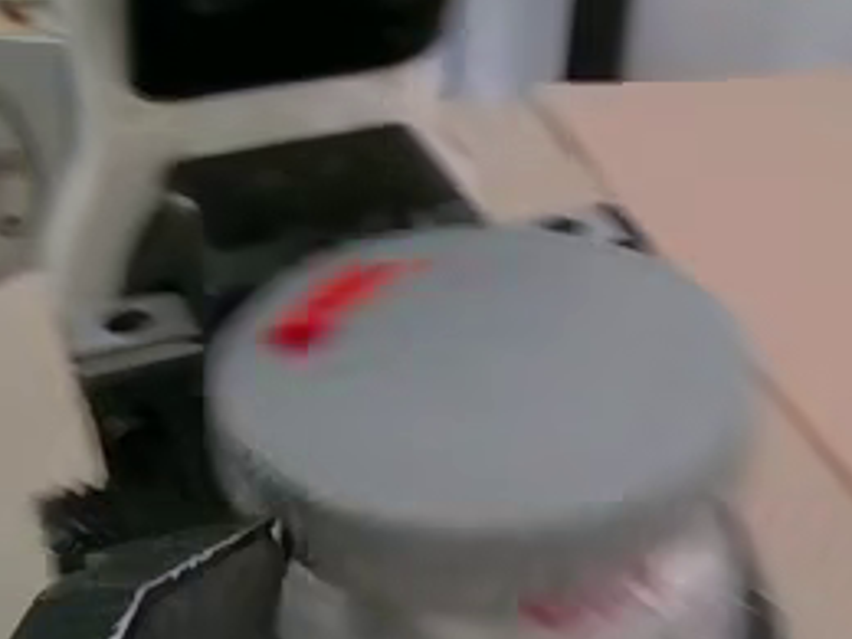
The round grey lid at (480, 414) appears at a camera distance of 0.114 m.
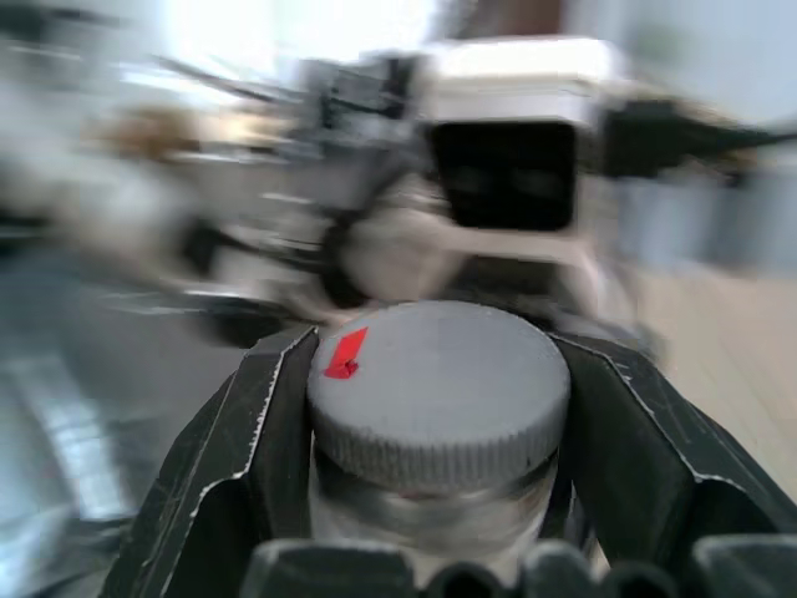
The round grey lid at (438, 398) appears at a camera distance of 0.080 m.
